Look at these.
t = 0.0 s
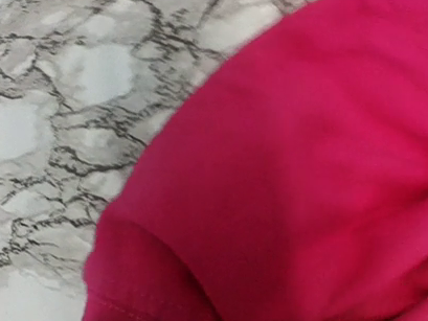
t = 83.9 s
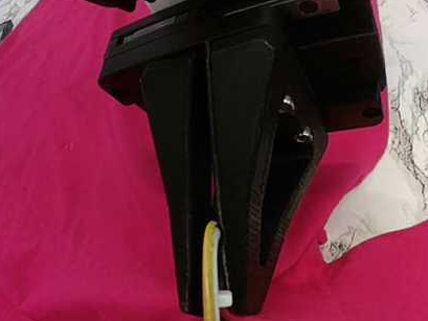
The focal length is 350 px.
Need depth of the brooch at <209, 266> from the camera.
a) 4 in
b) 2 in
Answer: a
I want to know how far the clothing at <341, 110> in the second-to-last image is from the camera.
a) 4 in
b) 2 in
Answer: a
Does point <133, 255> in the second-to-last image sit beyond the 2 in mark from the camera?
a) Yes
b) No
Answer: a
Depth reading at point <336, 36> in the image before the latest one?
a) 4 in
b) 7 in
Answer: a
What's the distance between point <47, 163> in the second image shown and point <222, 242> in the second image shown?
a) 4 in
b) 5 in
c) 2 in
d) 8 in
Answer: d
